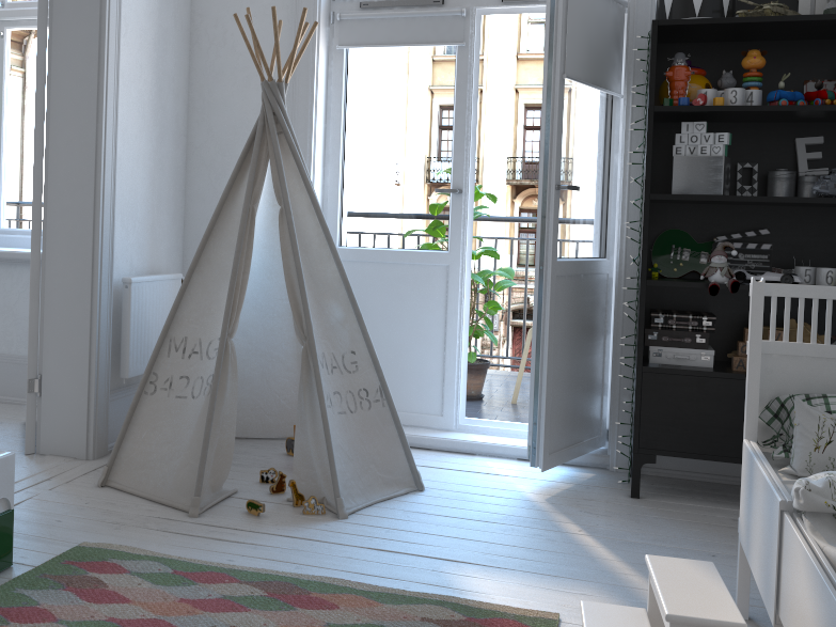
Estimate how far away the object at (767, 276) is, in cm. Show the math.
Opposite edges: (735, 278), (801, 279)
True size ≈ 23.0 cm
Size in pixels = √((801 − 735)² + (279 − 278)²) = 66 px
Focal length ≈ 950 px
Depth = focal length × true size ÷ size in pixels = 950 × 23.0 ÷ 66 = 331.1 cm
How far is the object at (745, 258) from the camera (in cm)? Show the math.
Opposite edges: (712, 253), (770, 253)
True size ≈ 21.5 cm
Size in pixels = 770 − 712 = 58 px
Depth = focal length × true size ÷ size in pixels = 950 × 21.5 ÷ 58 = 352.2 cm
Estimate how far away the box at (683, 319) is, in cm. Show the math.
Opposite edges: (650, 319), (715, 323)
True size ≈ 23.7 cm
Size in pixels = √((715 − 650)² + (323 − 319)²) = 65 px
Depth = focal length × true size ÷ size in pixels = 950 × 23.7 ÷ 65 = 346.4 cm
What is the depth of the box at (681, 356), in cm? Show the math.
Opposite edges: (648, 355), (713, 359)
True size ≈ 23.7 cm
Size in pixels = √((713 − 648)² + (359 − 355)²) = 65 px
Depth = focal length × true size ÷ size in pixels = 950 × 23.7 ÷ 65 = 346.4 cm
